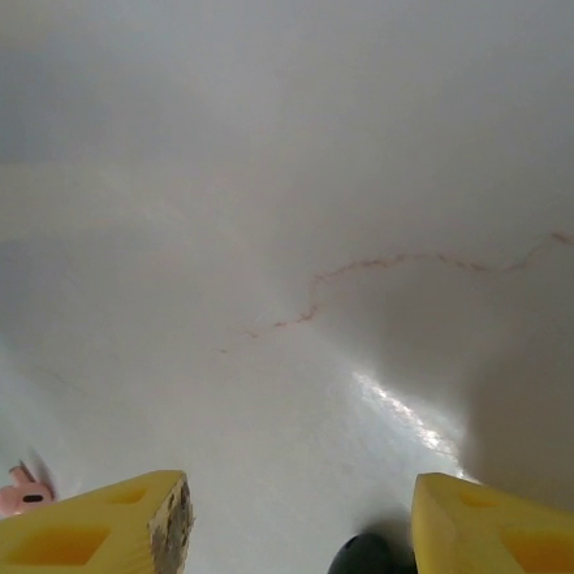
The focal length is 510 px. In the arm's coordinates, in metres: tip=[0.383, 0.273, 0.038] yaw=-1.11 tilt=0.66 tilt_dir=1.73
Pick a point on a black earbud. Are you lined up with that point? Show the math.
Black earbud: at (365, 573)
Where the gripper would land if lowered straight down: (364, 442)
Error right in the picture ≈ 0.005 m
Error up in the picture ≈ -0.025 m
Picture right, in the arm's axes = (cos(yaw), sin(yaw)) = (cos(-1.11), sin(-1.11)) = (0.445, -0.896)
Picture up, in the arm's axes = (-sin(yaw), cos(yaw)) = (0.896, 0.445)
Move = error right × picture right + error up × picture up = 0.005 × (0.445, -0.896) + (-0.025) × (0.896, 0.445) = (-0.020, -0.016) m
New position = tip + move = (0.383, 0.273) + (-0.020, -0.016) = (0.363, 0.257) m
Length of the move = √((-0.020)² + (-0.016)²) = 0.026 m
Lined up (within 0.02 m)? 0.026 ≥ 0.02, so no
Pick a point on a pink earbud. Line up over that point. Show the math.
Pink earbud: at (14, 500)
Where the gripper would land if lowered straight down: (364, 442)
Error right in the picture ≈ -0.162 m
Error up in the picture ≈ -0.081 m
Picture right, in the arm's axes = (cos(yaw), sin(yaw)) = (cos(-1.11), sin(-1.11)) = (0.445, -0.896)
Picture up, in the arm's axes = (-sin(yaw), cos(yaw)) = (0.896, 0.445)
Move = error right × picture right + error up × picture up = -0.162 × (0.445, -0.896) + (-0.081) × (0.896, 0.445) = (-0.145, 0.109) m
New position = tip + move = (0.383, 0.273) + (-0.145, 0.109) = (0.238, 0.382) m
Length of the move = √((-0.145)² + 0.109²) = 0.181 m
Lined up before moving (within 0.02 m)? 0.181 ≥ 0.02, so no
